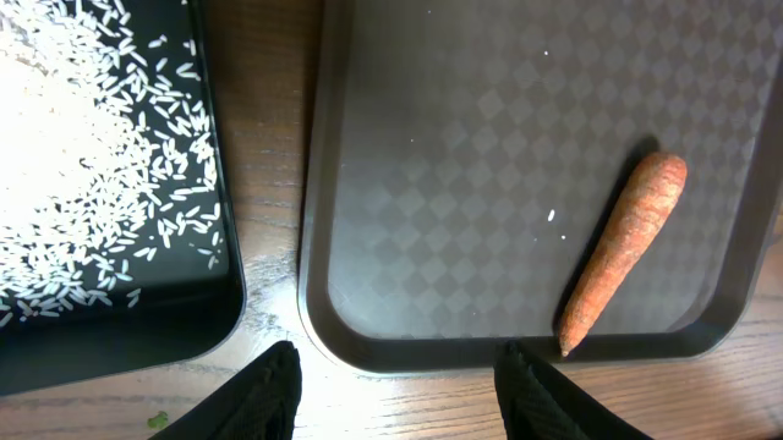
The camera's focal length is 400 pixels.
> Check: the orange carrot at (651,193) lies to the left of the end effector?
Nope
> After going 20 cm forward, am I still short of the orange carrot?
Nope
